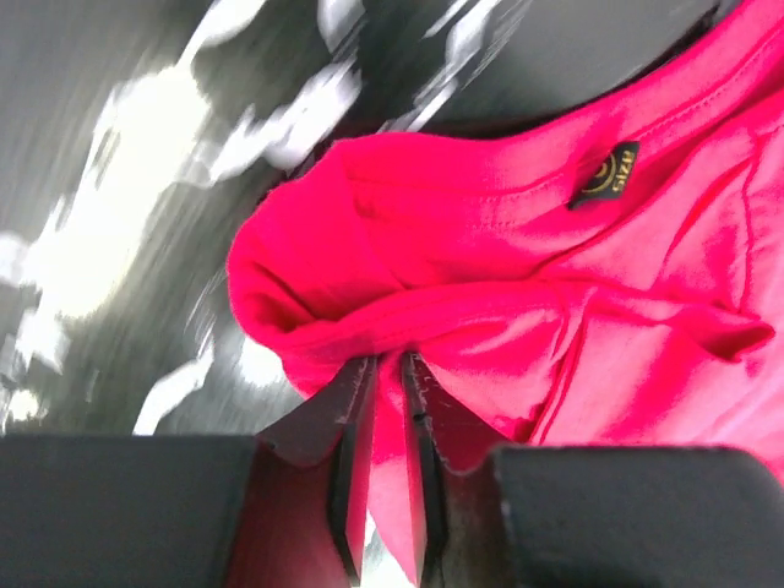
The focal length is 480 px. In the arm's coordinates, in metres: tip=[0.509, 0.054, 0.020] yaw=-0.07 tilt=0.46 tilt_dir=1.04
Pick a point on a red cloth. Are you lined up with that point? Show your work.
Red cloth: pixel (616, 324)
Going straight down, the gripper lands at: (387, 360)
Gap right in the image ≈ 0.075 m
Gap up in the image ≈ 0.009 m
Image right, in the arm's axes = (cos(yaw), sin(yaw)) = (cos(-0.07), sin(-0.07)) = (0.998, -0.070)
Image up, in the arm's axes = (-sin(yaw), cos(yaw)) = (0.070, 0.998)
Move = gap right × image right + gap up × image up = 0.075 × (0.998, -0.070) + 0.009 × (0.070, 0.998) = (0.075, 0.004) m
Target = tip + move = (0.509, 0.054) + (0.075, 0.004) = (0.584, 0.058) m
Distance to move = √(0.075² + 0.004²) = 0.075 m
Lined up (within 0.02 m)? 0.075 ≥ 0.02, so no
